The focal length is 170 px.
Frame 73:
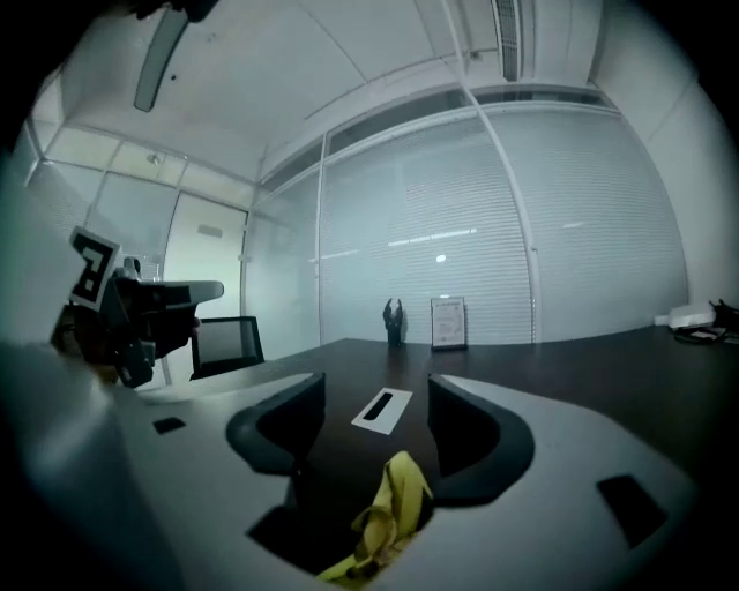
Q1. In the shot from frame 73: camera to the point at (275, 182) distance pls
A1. Its depth is about 1.97 metres.

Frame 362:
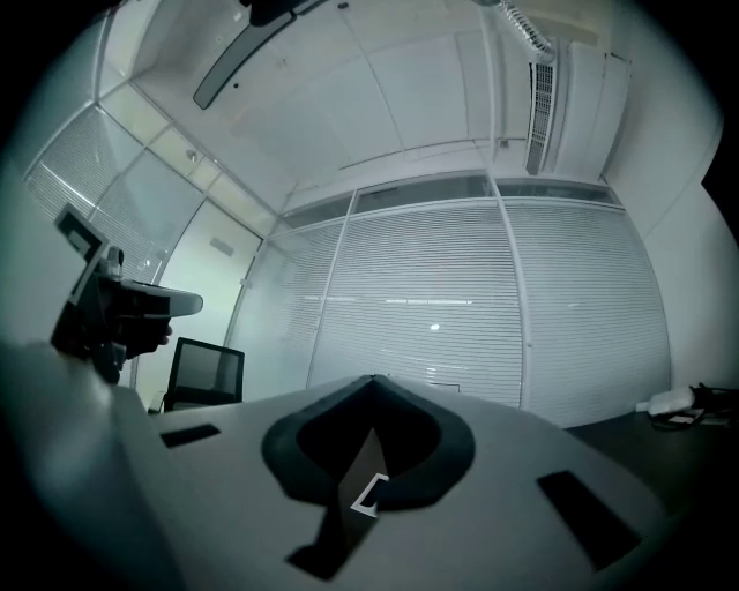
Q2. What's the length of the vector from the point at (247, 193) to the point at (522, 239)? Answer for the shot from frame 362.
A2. The distance is about 2.93 metres.

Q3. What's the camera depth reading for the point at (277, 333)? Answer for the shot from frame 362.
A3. The point at (277, 333) sits about 1.39 metres away.

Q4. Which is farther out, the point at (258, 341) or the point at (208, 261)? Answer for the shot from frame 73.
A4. The point at (208, 261), it's more distant.

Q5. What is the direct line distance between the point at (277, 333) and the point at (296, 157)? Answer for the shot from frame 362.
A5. ~2.38 metres

